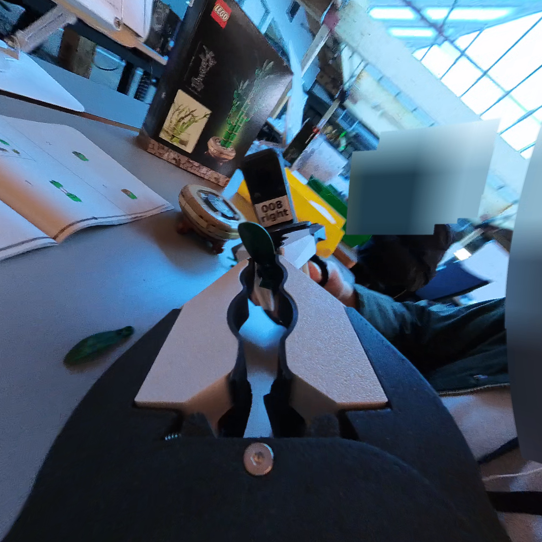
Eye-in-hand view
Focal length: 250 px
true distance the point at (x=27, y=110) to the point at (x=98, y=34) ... 179 centimeters
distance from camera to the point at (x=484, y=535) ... 4 centimeters
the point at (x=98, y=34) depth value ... 151 centimeters
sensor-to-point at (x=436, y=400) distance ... 6 centimeters
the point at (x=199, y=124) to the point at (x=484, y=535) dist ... 57 centimeters
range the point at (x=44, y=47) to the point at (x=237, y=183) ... 308 centimeters
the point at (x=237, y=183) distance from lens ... 73 centimeters
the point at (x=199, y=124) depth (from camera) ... 49 centimeters
